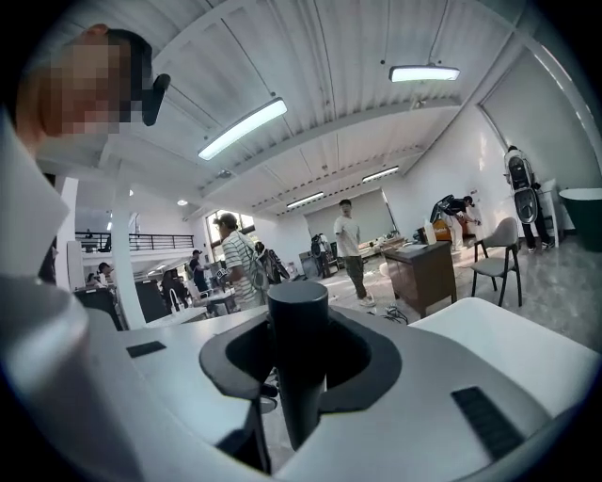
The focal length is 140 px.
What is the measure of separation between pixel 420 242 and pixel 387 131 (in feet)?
8.358

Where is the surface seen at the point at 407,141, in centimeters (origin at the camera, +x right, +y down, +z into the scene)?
(282.8, -253.2, 288.3)

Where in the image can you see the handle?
(295, 358)

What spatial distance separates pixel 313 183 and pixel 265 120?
2.896m

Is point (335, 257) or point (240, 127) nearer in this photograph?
point (240, 127)

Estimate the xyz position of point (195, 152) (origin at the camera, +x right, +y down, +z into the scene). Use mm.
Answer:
(-1629, -1267, 1687)

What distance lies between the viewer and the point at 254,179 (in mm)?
3048

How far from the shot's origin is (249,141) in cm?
193.6

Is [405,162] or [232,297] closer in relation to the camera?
[232,297]

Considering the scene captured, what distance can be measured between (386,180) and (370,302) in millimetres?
4373

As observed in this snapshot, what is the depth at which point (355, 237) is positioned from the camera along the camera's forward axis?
7.215 feet

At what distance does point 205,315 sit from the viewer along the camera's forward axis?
146.1 centimetres

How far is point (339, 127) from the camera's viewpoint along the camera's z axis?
189.7 centimetres

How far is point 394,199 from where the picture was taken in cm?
445.3

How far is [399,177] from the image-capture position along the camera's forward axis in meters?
4.307

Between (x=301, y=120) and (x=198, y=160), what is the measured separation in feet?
5.738

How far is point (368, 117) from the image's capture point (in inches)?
69.69

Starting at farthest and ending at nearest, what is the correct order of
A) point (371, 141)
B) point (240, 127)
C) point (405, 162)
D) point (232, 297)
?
point (405, 162) > point (371, 141) > point (232, 297) > point (240, 127)
